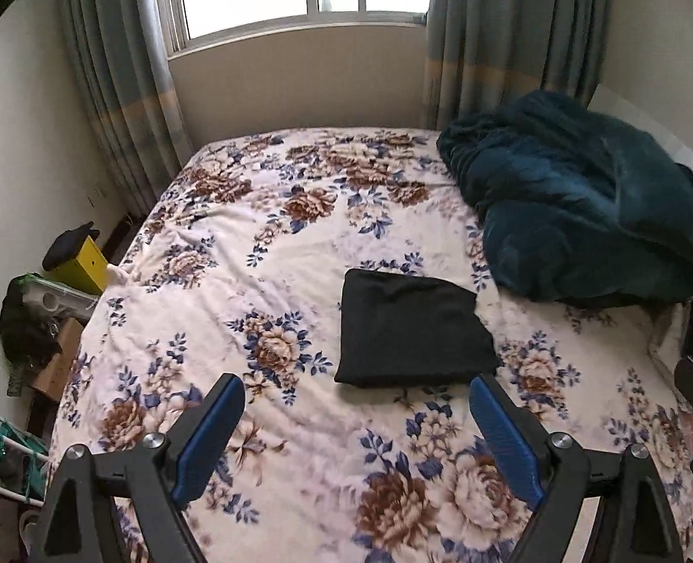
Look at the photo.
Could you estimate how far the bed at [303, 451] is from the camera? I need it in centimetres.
47.8 centimetres

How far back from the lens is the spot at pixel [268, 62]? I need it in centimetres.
123.1 centimetres

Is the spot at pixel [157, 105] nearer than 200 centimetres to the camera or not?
yep

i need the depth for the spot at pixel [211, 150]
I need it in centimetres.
120.0 centimetres

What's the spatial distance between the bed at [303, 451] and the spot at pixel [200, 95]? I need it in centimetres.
172.7 centimetres

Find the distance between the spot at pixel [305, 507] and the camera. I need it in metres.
0.409 metres

